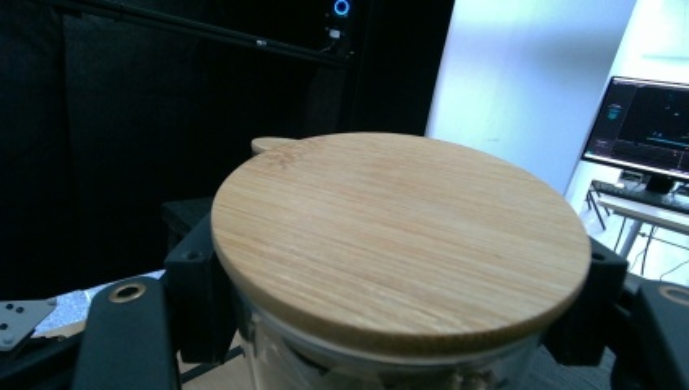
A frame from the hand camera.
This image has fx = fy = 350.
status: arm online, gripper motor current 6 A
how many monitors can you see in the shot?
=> There is one monitor, at the right edge.
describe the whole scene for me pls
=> A clear container with a round wooden lid sits between the black gripper fingers, filling the middle of the view. Behind it there's a dark backdrop on the left with a small glowing blue ring near the top. On the right is a bright, pale area with a monitor.
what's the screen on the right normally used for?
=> Displaying a computer's output
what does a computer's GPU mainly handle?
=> Graphics and parallel computation
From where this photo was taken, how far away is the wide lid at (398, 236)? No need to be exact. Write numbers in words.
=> Seven centimetres
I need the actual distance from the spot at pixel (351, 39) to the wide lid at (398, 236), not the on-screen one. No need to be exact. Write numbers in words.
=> One hundred fifty-five centimetres
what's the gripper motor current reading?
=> 6 A
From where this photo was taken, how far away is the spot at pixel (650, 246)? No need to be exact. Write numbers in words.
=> One hundred seventy-two centimetres
